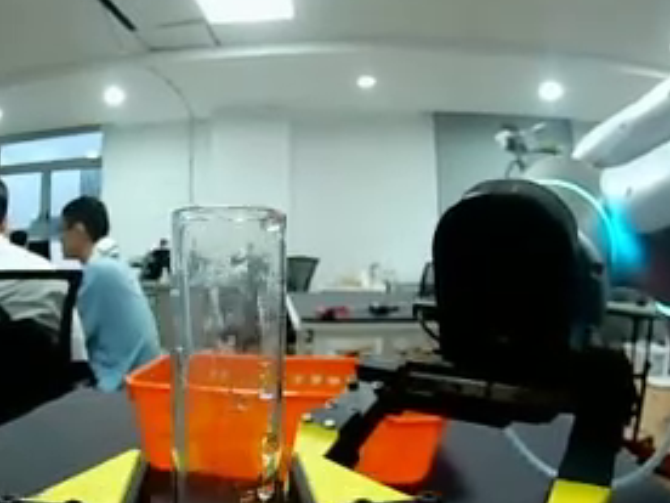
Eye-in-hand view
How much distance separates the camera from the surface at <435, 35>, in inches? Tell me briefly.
Relative to the camera, the surface at <435, 35> sits at a depth of 148.0 inches.
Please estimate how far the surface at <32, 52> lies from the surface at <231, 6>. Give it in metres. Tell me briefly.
The distance of the surface at <32, 52> from the surface at <231, 6> is about 1.688 metres.
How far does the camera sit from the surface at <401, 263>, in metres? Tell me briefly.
The surface at <401, 263> lies at roughly 5.356 metres from the camera.
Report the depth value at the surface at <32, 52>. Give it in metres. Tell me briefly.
The camera is separated from the surface at <32, 52> by 3.313 metres.
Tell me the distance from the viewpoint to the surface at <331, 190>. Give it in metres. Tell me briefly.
The surface at <331, 190> sits 5.319 metres from the camera.
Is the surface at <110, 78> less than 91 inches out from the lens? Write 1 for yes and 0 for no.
0
